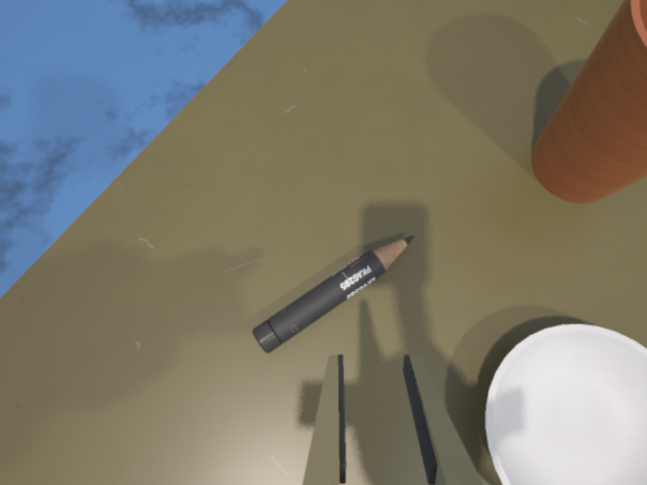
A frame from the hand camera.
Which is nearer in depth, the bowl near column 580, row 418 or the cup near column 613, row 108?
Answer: Of the cup near column 613, row 108 and the bowl near column 580, row 418, the one nearer the lens is the cup.
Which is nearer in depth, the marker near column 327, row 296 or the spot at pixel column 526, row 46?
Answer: Of the spot at pixel column 526, row 46 and the marker near column 327, row 296, the one nearer the lens is the marker near column 327, row 296.
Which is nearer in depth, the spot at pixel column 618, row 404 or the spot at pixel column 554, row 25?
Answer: Of the spot at pixel column 554, row 25 and the spot at pixel column 618, row 404, the one nearer the lens is the spot at pixel column 618, row 404.
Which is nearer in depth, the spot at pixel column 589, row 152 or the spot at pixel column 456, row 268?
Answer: Of the spot at pixel column 456, row 268 and the spot at pixel column 589, row 152, the one nearer the lens is the spot at pixel column 589, row 152.
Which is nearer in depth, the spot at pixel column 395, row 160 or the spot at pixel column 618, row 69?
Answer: Of the spot at pixel column 618, row 69 and the spot at pixel column 395, row 160, the one nearer the lens is the spot at pixel column 618, row 69.
